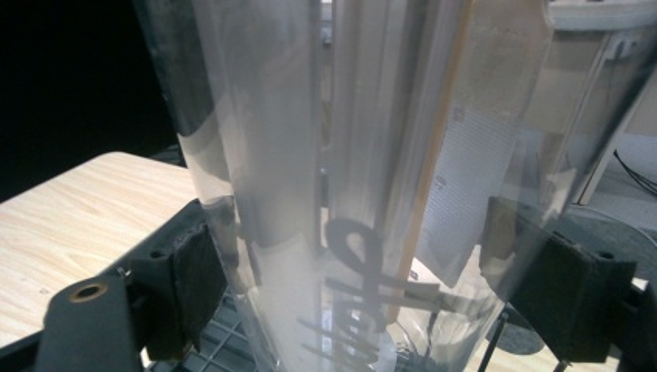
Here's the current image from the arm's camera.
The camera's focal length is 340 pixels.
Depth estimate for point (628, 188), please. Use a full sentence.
Measured from the camera, point (628, 188) is 146.4 centimeters away.
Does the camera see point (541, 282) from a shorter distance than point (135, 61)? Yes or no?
yes
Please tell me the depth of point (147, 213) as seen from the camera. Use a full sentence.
Looking through the camera, point (147, 213) is about 37.6 centimeters away.
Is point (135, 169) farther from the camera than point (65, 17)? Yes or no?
no
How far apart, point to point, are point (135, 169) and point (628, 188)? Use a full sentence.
The real-world distance between point (135, 169) and point (628, 188) is approximately 187.2 centimeters.
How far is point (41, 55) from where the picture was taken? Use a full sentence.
In camera coordinates, point (41, 55) has a depth of 80.9 centimeters.
